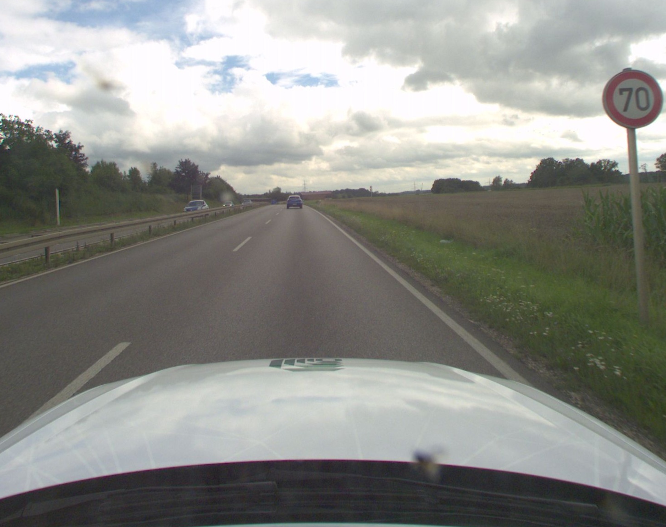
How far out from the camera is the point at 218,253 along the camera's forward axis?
11898mm

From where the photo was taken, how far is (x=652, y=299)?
7338 mm

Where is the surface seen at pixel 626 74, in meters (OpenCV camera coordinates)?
(3.06, -1.96, 4.65)

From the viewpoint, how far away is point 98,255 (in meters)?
12.3

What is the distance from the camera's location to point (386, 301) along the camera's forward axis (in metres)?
6.43

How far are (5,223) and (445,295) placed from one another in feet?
130

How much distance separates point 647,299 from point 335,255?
6.18 metres

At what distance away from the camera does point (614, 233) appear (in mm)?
10266

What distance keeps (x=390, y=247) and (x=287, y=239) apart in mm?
4244

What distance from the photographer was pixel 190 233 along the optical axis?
1871cm

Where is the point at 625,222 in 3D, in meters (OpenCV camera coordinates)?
(6.92, -1.04, 11.15)

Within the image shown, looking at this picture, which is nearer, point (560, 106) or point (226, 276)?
point (560, 106)

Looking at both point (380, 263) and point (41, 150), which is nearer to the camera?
point (380, 263)

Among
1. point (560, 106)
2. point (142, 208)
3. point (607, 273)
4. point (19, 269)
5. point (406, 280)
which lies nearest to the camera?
point (560, 106)

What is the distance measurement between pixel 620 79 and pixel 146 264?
9.47 m

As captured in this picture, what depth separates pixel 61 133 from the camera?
52.4 meters

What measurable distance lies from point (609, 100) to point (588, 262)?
5342 millimetres

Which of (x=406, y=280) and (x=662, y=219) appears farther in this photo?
(x=662, y=219)

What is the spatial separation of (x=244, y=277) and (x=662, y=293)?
662 centimetres

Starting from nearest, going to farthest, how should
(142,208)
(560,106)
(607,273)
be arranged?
(560,106) → (607,273) → (142,208)

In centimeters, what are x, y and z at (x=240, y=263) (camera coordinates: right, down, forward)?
(-215, -2, 1007)

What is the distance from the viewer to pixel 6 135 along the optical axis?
34.4 meters

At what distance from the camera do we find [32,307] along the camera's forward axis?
20.9 ft
